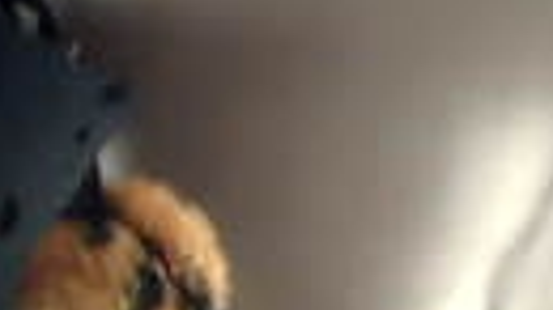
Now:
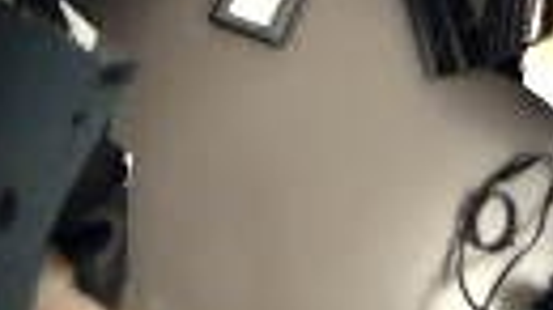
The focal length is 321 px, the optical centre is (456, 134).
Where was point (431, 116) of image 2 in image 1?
out of view
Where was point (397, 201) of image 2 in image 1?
out of view
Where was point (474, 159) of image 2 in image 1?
out of view
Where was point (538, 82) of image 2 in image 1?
out of view
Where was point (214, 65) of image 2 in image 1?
out of view
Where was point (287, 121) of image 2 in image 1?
out of view
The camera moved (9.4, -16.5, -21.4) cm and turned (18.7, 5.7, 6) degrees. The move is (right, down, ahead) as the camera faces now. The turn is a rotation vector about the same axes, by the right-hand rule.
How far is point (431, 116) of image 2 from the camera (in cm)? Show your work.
In image 1: out of view, so can't triangulate
Depth ≈ 39.9 cm
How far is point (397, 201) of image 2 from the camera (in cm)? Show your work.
In image 1: out of view, so can't triangulate
Depth ≈ 36.4 cm
